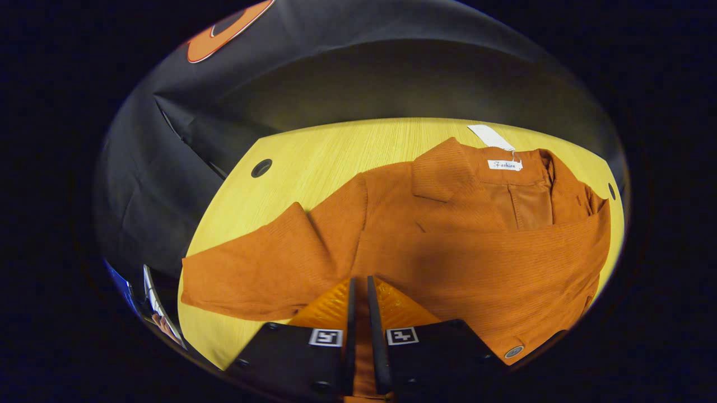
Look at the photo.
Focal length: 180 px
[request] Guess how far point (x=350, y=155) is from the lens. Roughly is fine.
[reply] 28cm
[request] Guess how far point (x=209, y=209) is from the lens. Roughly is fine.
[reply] 33cm
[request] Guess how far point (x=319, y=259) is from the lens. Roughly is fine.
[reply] 18cm
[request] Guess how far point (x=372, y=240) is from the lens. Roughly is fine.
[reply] 18cm
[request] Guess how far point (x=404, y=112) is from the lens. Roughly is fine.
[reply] 29cm
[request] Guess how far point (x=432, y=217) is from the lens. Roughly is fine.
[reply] 17cm
